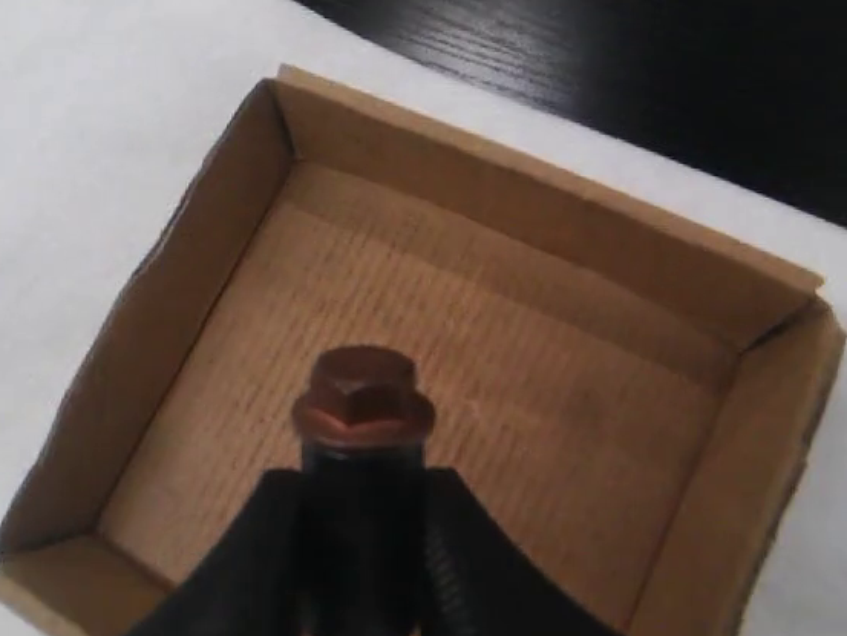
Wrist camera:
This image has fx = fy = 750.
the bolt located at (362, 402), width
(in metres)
Around 0.017 meters across.
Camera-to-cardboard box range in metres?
0.215 meters or so.
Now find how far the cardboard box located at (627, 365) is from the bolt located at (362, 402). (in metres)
Just about 0.138 meters.
